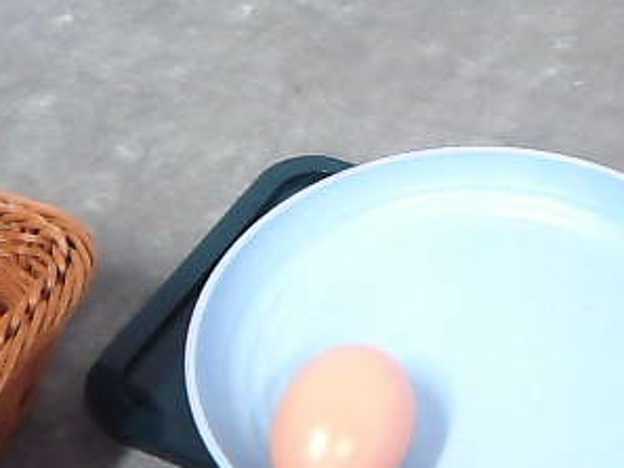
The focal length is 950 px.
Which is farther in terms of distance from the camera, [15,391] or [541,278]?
[541,278]

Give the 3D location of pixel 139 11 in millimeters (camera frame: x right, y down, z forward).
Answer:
(-97, -127, 577)

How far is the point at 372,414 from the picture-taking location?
288 mm

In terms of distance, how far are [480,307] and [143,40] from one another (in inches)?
11.08

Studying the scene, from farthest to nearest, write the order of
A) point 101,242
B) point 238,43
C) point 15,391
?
1. point 238,43
2. point 101,242
3. point 15,391

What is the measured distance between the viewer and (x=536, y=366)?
33.6 centimetres

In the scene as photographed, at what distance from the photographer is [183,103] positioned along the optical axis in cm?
50.2

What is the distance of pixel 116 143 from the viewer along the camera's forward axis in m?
0.483

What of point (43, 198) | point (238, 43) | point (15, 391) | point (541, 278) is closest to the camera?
point (15, 391)

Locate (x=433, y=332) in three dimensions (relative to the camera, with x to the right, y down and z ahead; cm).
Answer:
(4.6, 3.7, 35.4)

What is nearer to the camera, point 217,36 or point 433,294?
point 433,294

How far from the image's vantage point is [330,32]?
53.8 cm

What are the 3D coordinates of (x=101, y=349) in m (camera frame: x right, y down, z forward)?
(-0.081, 0.046, 0.381)

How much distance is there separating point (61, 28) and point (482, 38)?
237mm

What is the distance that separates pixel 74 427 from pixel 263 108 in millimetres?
202

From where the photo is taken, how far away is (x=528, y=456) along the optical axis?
0.309m

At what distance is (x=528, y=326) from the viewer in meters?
0.350

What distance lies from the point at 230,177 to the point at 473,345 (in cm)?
15.9

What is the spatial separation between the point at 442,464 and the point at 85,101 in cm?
29.4

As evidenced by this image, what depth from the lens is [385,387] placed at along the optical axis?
29.4cm

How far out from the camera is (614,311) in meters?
0.347

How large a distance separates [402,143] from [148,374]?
170 millimetres

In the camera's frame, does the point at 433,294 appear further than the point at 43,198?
No
